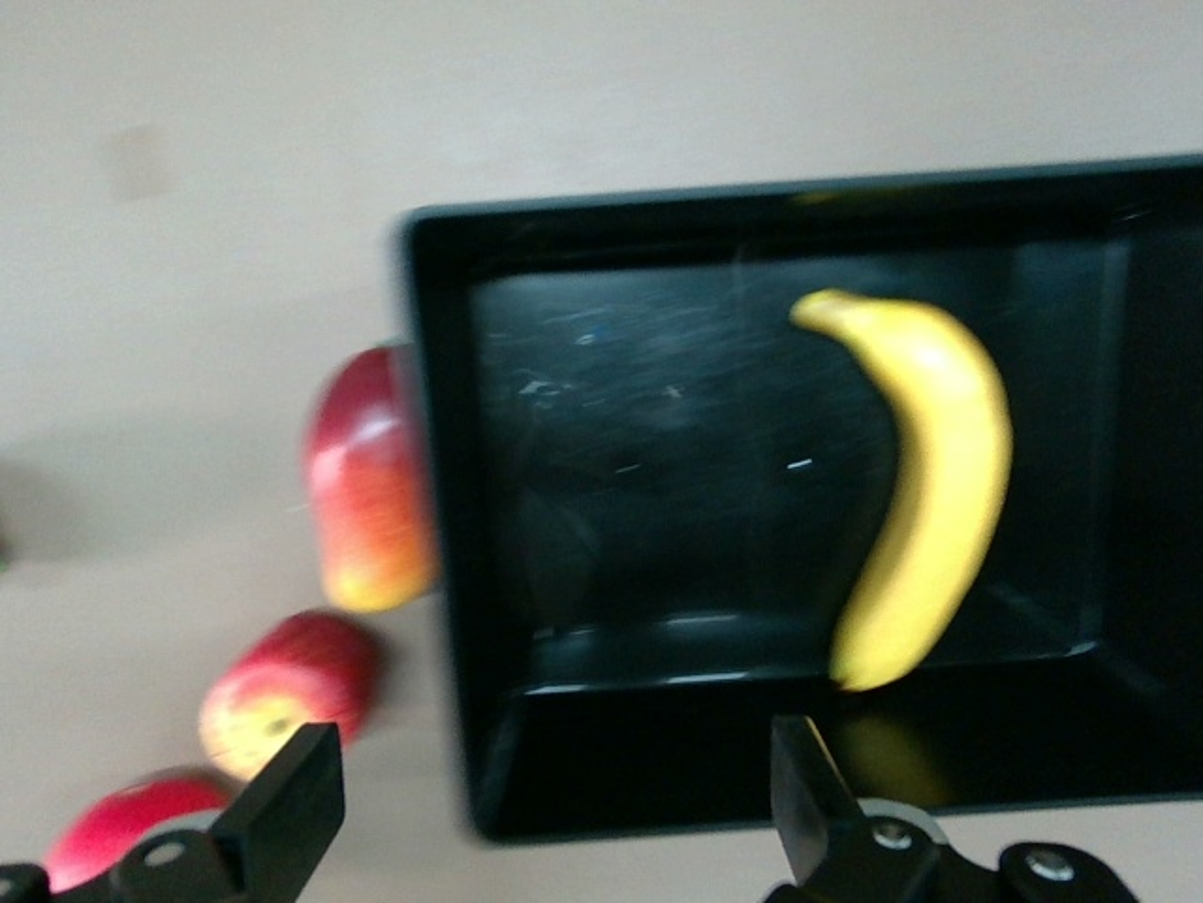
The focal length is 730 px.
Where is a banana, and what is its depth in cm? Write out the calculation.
Position in the image: (929, 365)
Endpoints: (892, 299), (932, 645)
Span in the image = √((932 - 892)² + (645 - 299)²) = 348 px
Physical span ≈ 16.0 cm
Depth = focal length × physical span / span in the image = 730 × 16.0 / 348 = 33.6 cm
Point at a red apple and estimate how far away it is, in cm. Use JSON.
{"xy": [106, 832], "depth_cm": 33.4}
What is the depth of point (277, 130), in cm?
32.2
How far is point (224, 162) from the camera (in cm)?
32.4
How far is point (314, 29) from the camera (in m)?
0.313
